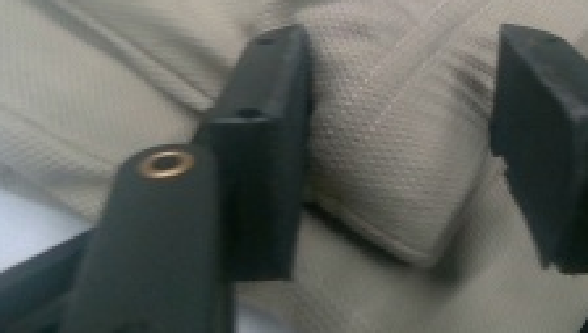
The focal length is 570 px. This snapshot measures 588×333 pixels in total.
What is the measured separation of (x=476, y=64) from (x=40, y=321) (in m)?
0.083

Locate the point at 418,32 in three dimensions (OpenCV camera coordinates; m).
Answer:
(0.025, -0.027, 0.110)

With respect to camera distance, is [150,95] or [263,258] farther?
[150,95]

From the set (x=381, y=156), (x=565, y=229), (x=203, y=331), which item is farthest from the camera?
(x=381, y=156)

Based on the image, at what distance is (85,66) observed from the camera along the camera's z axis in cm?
11.2

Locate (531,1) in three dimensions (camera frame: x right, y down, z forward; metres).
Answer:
(0.055, -0.038, 0.124)

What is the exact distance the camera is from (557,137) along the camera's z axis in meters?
0.075

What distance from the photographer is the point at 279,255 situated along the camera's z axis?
8.2cm

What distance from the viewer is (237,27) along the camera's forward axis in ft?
0.386

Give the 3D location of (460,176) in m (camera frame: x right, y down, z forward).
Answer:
(0.031, 0.002, 0.102)

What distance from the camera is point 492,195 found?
0.108 m

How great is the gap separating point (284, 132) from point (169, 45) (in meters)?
0.044

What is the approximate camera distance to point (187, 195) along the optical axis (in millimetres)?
70

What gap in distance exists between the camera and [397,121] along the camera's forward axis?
0.333 ft

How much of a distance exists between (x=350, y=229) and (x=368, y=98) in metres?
0.024

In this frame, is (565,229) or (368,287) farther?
(368,287)

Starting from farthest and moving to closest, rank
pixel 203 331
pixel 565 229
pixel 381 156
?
pixel 381 156 → pixel 565 229 → pixel 203 331

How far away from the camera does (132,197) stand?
0.233 feet

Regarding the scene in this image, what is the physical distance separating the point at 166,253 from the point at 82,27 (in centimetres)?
7.0

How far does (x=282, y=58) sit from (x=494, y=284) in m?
0.055

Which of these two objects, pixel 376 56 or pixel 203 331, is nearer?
pixel 203 331

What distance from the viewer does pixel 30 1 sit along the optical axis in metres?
0.116

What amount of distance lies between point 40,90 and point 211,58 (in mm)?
30
